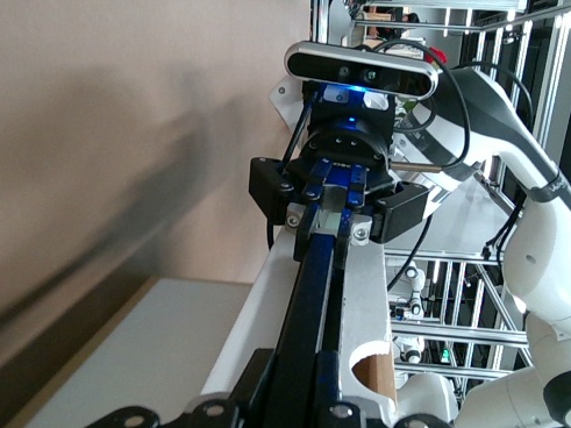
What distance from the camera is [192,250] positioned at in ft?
1.658

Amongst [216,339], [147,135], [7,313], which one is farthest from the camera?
[147,135]

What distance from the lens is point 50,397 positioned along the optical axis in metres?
0.267

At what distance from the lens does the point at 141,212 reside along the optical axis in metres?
0.381

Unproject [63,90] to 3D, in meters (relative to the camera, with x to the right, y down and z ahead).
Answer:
(-0.130, -0.073, 0.272)

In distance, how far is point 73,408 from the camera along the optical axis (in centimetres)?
25.7

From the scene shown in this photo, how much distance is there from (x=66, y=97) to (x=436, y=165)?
31.8 cm

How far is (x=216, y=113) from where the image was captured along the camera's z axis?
54.8 cm

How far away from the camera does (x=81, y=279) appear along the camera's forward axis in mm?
307

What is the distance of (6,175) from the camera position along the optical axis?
236 mm

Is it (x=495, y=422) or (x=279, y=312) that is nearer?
(x=279, y=312)

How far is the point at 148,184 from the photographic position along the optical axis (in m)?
0.389

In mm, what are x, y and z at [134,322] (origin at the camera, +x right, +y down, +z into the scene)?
(-108, 78, 334)

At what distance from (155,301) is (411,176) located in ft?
0.875

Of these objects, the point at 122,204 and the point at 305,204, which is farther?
the point at 122,204

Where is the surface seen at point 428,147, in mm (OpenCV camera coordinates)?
(151, -71, 464)

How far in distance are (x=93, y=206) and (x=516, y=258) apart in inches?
18.48

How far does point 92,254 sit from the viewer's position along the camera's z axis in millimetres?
316

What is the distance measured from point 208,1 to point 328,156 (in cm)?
28.8

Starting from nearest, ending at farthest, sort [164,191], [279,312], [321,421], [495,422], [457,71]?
[321,421] → [279,312] → [164,191] → [457,71] → [495,422]

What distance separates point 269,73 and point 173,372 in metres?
0.643

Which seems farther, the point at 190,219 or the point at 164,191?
the point at 190,219

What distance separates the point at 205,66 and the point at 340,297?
14.65 inches
